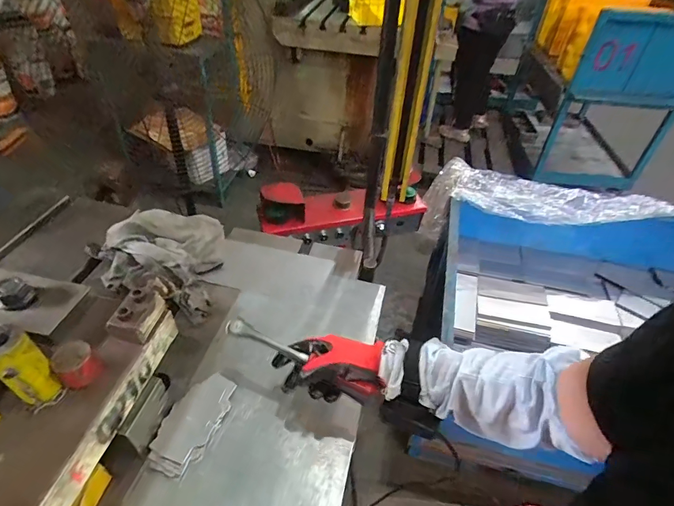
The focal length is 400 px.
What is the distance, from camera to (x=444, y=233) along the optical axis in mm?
1667

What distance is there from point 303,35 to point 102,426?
237.2cm

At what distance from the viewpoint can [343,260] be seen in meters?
0.822

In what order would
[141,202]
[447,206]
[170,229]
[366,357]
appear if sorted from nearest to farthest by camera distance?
1. [366,357]
2. [170,229]
3. [447,206]
4. [141,202]

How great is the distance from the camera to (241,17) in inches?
92.35

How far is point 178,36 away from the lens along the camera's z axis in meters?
2.390

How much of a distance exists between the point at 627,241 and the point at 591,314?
1.270ft

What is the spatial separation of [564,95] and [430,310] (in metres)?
1.619

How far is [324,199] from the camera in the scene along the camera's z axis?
1347mm

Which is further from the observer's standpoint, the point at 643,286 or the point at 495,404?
the point at 643,286

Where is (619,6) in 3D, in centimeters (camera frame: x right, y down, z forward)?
(148.5, -129.7, 208.1)

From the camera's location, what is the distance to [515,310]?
1.536 m

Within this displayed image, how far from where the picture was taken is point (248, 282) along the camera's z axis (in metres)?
0.756

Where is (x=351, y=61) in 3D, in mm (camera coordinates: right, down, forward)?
(92, -1196, 2479)

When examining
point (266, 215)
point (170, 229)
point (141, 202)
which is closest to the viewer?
point (170, 229)

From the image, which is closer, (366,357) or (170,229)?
(366,357)

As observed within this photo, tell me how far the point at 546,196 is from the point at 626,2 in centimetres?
134.2

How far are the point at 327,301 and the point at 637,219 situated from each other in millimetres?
1522

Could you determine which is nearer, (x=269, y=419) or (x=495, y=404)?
(x=495, y=404)

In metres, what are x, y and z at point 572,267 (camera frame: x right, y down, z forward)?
(1.045, 0.065, 1.753)

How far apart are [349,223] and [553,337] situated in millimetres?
881

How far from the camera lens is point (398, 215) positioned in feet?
4.454

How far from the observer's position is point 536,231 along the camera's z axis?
5.480 ft
